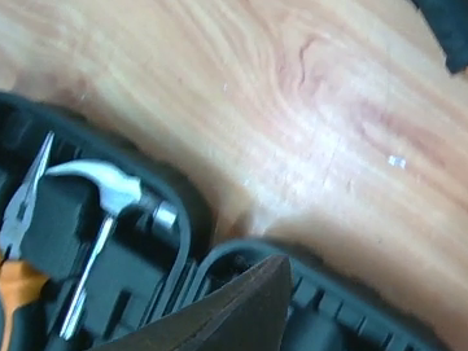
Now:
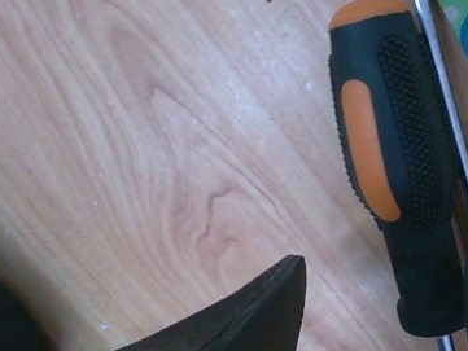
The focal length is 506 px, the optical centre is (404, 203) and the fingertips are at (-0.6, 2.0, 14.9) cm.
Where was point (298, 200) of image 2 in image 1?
[359, 29]
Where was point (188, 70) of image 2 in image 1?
out of view
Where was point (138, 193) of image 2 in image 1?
[252, 68]
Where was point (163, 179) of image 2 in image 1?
[267, 50]
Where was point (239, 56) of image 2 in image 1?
out of view
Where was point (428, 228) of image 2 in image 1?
out of view
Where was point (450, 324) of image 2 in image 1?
out of view
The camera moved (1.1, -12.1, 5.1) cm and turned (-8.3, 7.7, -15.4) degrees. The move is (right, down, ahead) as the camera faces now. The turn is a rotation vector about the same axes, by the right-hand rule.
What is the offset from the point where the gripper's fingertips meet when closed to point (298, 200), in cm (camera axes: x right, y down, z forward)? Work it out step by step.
In image 1: (359, 29)
Lens distortion: small
Corrected for the turn = (359, 29) rotated by (8.3, -7.7, 15.4) degrees = (347, -77)
Parallax in y = -77 − 200 = -277 px
Pixels from centre = -77 − 203 = -280 px
Depth = (focal length × move down − pixels from centre × move ahead) / parallax = (506 × (-12.1) − (-280) × 5.1) / (-277) = (-6122.6 − (-1428)) / (-277) = -4694.6 / (-277) = 16.9 cm
Right of the camera = (x − centre x) × depth / focal length = (298 − 404) × 16.9 / 506 = -3.5 cm
Down from the camera = (y − centre y) × depth / focal length = (200 − 203) × 16.9 / 506 = -0.1 cm
Offset = (right, down, depth) − fingertips = (-3.5, -0.1, 16.9) − (-0.6, 2.0, 14.9) = (-2.9, -2.1, 2.0) cm
If I closed now, would that point be between the fingertips? no
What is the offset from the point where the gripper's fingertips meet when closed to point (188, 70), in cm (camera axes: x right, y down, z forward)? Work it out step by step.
In image 1: out of view, so can't triangulate
Depth by eye ≈ 16.3 cm
Right of the camera = (x − centre x) × depth / focal length = (188 − 404) × 16.3 / 506 = -7.0 cm
Down from the camera = (y − centre y) × depth / focal length = (70 − 203) × 16.3 / 506 = -4.3 cm
Offset = (right, down, depth) − fingertips = (-7.0, -4.3, 16.3) − (-0.6, 2.0, 14.9) = (-6.4, -6.3, 1.4) cm
If I closed now, would that point be between the fingertips? no
